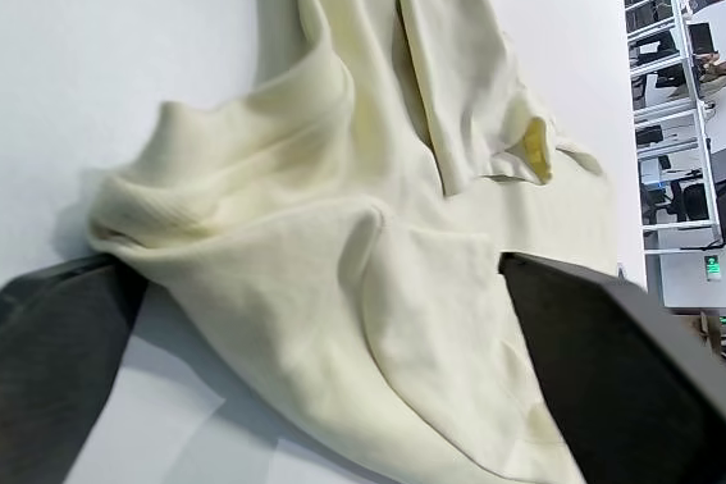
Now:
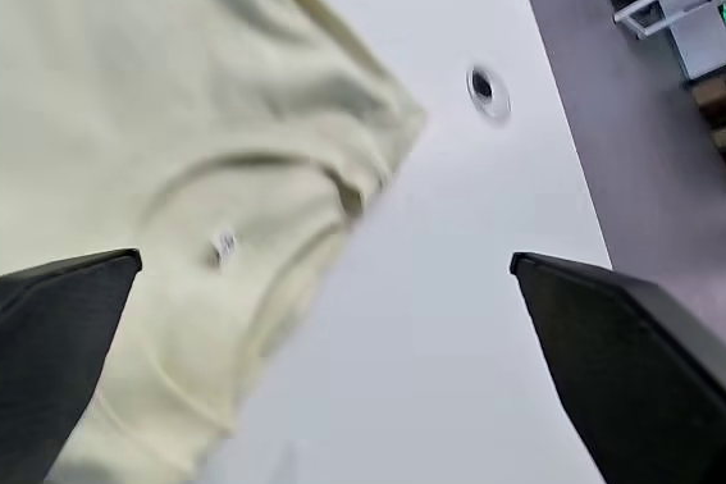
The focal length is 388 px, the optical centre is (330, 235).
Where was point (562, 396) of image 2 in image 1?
on the gripper
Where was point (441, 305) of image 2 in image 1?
hidden
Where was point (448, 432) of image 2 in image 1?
out of view
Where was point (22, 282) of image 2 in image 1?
on the gripper
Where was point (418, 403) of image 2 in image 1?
out of view
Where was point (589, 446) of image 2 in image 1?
on the gripper
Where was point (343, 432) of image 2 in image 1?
out of view
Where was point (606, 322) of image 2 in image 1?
on the gripper
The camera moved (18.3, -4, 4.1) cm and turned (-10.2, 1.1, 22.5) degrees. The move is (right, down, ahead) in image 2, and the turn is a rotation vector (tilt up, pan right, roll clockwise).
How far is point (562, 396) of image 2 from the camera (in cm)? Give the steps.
In image 1: it moves with the camera, so can't triangulate
Depth ~ 8.0 cm
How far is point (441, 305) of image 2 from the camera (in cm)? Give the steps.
In image 1: hidden, so can't triangulate
Depth ~ 24.3 cm
